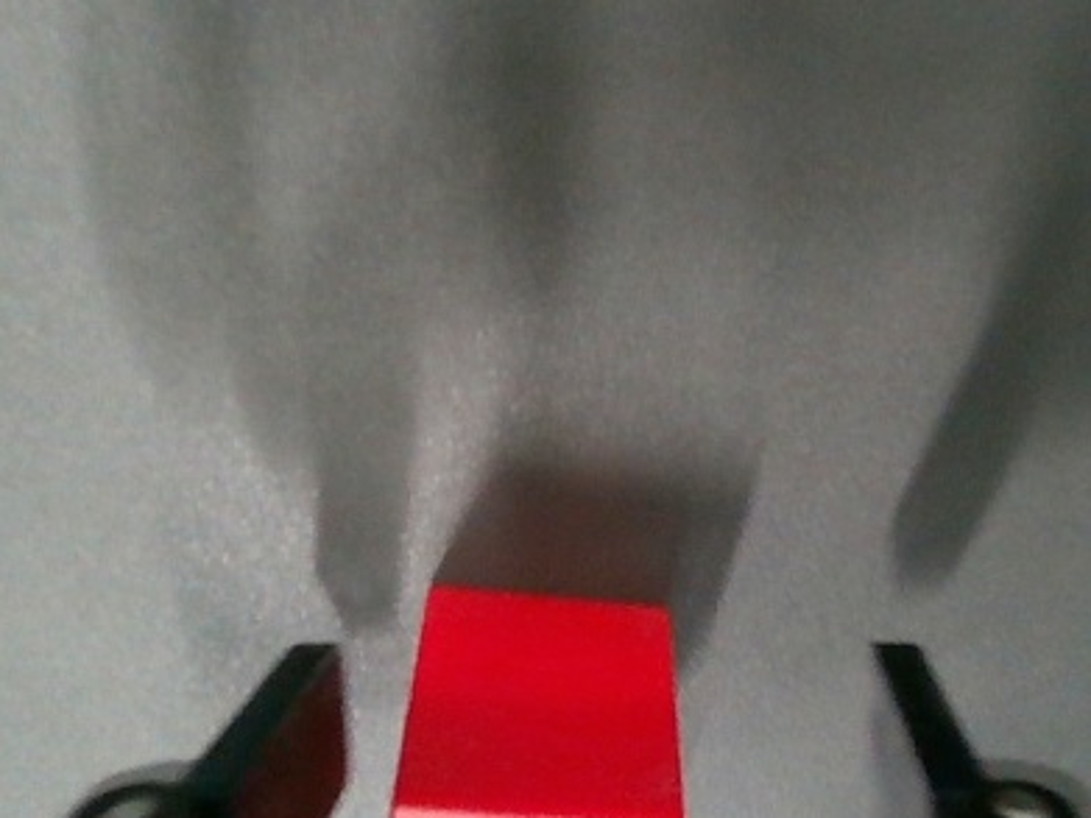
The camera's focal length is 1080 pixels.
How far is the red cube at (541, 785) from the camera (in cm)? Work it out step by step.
Physical size: about 3.4 cm
Edge pixels: (400, 772), (681, 799)
Size in the image = sqrt((681 - 400)^2 + (799 - 772)^2) = 282 px
Depth = focal length * physical size / size in the image = 1080 * 3.4 / 282 = 13.0 cm
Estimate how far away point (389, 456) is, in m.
0.14
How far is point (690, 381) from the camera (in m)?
0.14
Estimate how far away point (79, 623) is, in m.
0.15
